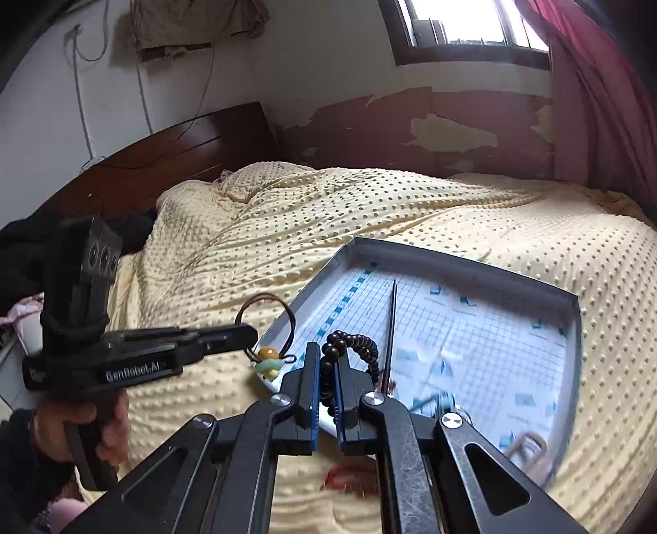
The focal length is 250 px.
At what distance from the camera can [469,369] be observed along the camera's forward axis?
224mm

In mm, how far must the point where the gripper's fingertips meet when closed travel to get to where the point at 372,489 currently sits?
156

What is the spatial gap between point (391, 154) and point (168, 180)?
104.6 centimetres

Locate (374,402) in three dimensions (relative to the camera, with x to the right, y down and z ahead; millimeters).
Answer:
(17, 39, 78)

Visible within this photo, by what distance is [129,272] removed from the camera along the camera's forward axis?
582 mm

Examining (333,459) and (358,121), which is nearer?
(333,459)

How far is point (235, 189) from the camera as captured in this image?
0.797m

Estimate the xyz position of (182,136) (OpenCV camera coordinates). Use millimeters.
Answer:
(-693, -734, 935)

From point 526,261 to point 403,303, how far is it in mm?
195

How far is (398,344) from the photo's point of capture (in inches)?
10.76

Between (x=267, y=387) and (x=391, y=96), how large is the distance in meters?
1.123

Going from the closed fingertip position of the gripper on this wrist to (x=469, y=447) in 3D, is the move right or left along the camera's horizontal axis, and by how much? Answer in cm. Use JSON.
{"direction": "right", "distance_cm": 4.1}

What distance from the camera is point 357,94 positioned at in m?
0.895

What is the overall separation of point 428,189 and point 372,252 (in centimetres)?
26.8

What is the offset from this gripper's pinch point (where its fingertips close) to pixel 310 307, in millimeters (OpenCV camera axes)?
(-20, -7, 215)

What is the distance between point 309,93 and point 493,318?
4.324ft

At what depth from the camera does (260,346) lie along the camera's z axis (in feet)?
0.966

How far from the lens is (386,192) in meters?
0.497

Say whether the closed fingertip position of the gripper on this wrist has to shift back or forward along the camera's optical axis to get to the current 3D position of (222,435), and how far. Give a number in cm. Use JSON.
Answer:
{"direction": "back", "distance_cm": 6.8}

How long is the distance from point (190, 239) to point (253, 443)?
672 millimetres

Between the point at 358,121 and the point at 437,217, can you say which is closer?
the point at 437,217

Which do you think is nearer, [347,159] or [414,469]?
[414,469]

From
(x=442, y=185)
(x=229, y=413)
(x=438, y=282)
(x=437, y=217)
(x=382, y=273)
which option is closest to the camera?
(x=229, y=413)

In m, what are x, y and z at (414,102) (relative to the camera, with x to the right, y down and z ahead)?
(0.367, -0.743, 0.776)

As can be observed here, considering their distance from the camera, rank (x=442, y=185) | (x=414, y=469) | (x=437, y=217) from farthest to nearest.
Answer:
(x=442, y=185), (x=437, y=217), (x=414, y=469)

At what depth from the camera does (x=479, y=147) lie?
72.5cm

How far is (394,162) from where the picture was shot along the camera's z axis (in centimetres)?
102.2
